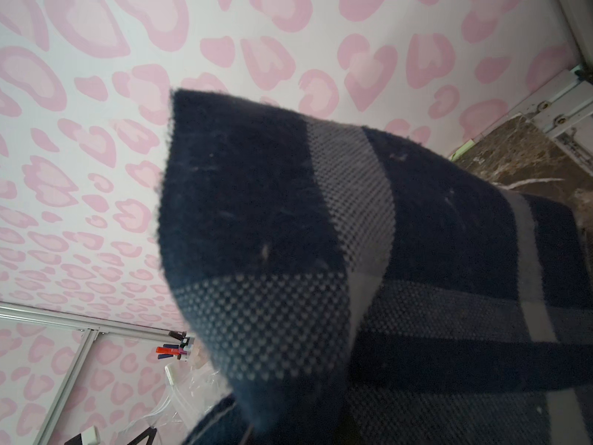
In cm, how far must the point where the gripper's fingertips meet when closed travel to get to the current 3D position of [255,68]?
30.8

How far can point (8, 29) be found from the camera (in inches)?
10.88

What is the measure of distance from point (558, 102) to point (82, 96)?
585mm

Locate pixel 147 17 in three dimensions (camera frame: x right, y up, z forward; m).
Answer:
(-0.158, 0.202, 0.266)

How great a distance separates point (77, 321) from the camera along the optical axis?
0.817 m

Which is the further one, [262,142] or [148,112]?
[148,112]

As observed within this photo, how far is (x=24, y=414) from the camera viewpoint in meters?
0.686

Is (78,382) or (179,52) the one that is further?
(78,382)

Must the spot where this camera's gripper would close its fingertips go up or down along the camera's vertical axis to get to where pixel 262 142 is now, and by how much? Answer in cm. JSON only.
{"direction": "up", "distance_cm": 7.2}

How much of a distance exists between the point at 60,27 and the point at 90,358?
2.981 ft

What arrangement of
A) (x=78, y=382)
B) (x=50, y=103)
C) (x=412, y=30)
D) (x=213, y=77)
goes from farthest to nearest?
(x=78, y=382) → (x=50, y=103) → (x=213, y=77) → (x=412, y=30)

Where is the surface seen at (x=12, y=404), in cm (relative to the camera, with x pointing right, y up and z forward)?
(-77.2, -46.1, 68.4)

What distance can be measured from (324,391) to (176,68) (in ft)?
1.165

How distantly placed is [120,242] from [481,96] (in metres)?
0.703

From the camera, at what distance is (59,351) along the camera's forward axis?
2.559 feet

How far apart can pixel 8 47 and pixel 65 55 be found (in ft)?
0.194

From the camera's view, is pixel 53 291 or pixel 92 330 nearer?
pixel 53 291

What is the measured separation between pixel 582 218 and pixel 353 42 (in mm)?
277

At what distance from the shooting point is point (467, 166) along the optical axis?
1.101 ft

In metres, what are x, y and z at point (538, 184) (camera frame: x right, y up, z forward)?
(0.258, 0.037, 0.262)

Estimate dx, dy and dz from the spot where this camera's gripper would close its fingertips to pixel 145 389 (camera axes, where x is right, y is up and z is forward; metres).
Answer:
(-0.518, -0.479, 0.758)

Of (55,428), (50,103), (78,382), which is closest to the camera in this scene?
(50,103)

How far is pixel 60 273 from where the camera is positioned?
652 millimetres

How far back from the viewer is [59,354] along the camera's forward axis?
2.552 ft

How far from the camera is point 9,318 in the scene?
0.746m

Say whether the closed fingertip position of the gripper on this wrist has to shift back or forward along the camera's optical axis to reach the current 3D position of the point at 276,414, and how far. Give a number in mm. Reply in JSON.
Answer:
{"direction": "back", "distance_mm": 41}

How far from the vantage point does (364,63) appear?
0.294m
